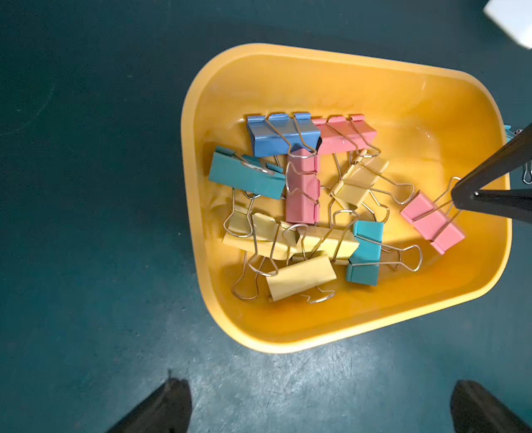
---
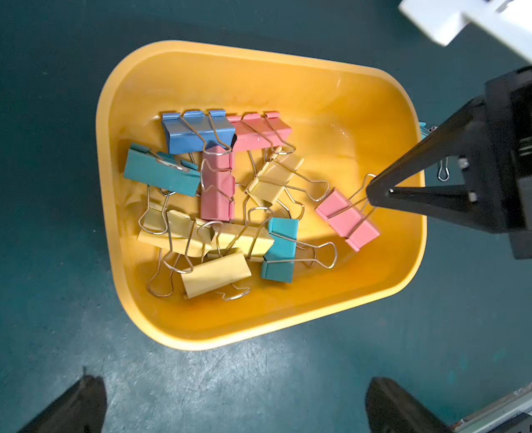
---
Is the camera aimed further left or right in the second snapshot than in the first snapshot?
right

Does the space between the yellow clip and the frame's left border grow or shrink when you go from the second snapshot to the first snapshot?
grow

